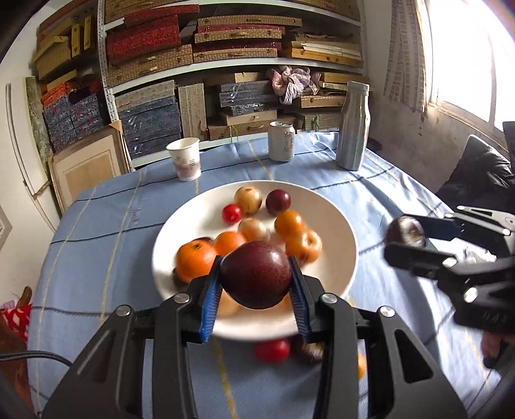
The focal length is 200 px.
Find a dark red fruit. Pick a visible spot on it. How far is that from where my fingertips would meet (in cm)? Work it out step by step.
Where the fingertips would meet: at (254, 264), depth ~ 13.1 cm
Dark red fruit: at (255, 274), depth ~ 9.4 cm
Forward = object depth - fingertip depth = 9.4 - 13.1 = -3.7 cm
Right of the fingertips ~ 0.1 cm
Down from the fingertips ~ -0.4 cm
Distance = sqrt(forward**2 + right**2 + down**2) = sqrt((-3.7)**2 + 0.1**2 + (-0.4)**2) = 3.7 cm
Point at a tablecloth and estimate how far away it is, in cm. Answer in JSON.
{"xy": [96, 258], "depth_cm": 25.4}
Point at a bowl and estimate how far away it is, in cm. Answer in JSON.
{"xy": [334, 225], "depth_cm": 25.8}
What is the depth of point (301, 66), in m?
1.098
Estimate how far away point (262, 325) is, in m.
0.170
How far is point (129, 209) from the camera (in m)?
0.358
